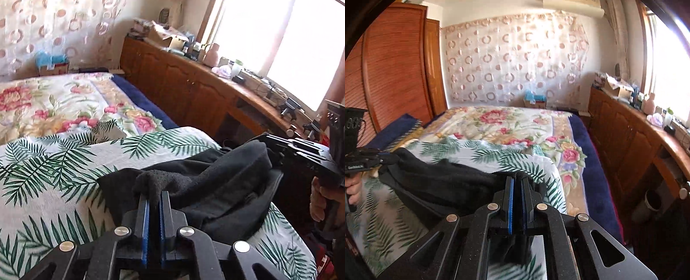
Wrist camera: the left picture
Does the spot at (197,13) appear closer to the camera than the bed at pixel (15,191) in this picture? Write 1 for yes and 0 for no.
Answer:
0
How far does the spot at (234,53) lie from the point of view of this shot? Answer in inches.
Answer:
58.6 in
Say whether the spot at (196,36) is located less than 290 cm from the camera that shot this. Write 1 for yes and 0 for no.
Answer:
1
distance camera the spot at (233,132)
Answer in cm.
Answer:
150.4 cm
